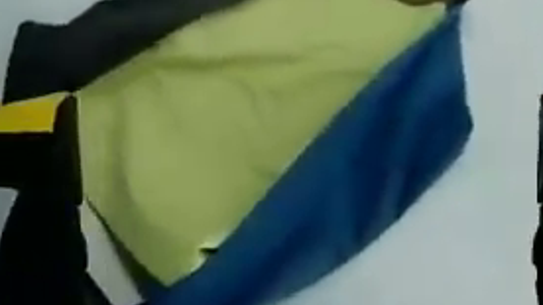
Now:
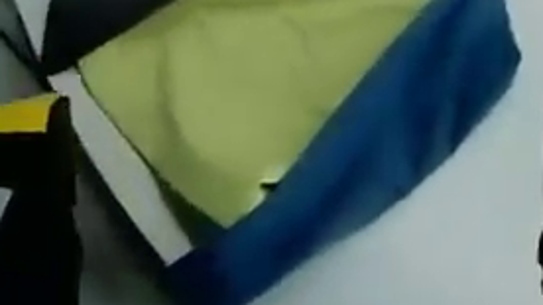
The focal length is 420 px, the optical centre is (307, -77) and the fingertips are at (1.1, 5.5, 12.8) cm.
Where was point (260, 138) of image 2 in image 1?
[206, 201]
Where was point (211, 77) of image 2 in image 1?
[163, 138]
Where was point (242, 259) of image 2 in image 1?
out of view
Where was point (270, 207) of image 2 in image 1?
[211, 269]
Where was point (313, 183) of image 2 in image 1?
[257, 245]
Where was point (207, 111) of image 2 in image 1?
[158, 172]
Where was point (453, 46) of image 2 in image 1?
[406, 110]
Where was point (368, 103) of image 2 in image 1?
[317, 166]
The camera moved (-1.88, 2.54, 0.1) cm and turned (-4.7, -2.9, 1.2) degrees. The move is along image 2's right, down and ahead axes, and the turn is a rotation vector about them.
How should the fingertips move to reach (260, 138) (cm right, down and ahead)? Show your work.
Match in image 1: (206, 201)
Lens distortion: too large to triangulate
Depth by eye ~ 23.4 cm
Right of the camera ~ -2.9 cm
Down from the camera ~ 13.3 cm
Offset = (right, down, depth) - fingertips = (-2.9, 13.3, 23.4) - (1.1, 5.5, 12.8) = (-4.0, 7.8, 10.6) cm
Between the fingers? no
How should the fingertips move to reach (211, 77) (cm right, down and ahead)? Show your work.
Match in image 1: (163, 138)
Lens distortion: too large to triangulate
Depth by eye ~ 28.0 cm
Right of the camera ~ -6.9 cm
Down from the camera ~ 11.0 cm
Offset = (right, down, depth) - fingertips = (-6.9, 11.0, 28.0) - (1.1, 5.5, 12.8) = (-8.0, 5.5, 15.2) cm
Between the fingers? no
